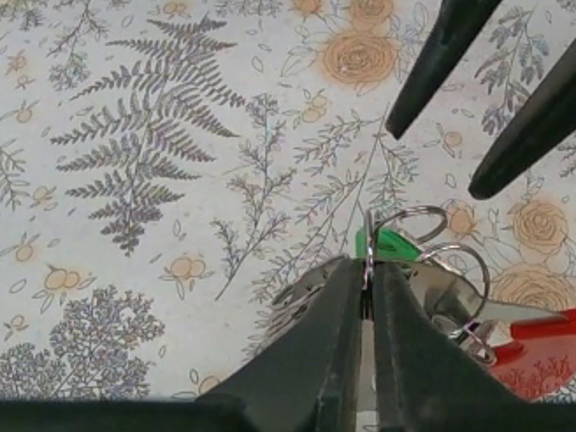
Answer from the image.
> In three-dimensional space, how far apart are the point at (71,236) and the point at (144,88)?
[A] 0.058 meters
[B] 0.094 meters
B
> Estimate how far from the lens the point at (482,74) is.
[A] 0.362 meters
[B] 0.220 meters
A
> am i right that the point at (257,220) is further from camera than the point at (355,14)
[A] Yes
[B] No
B
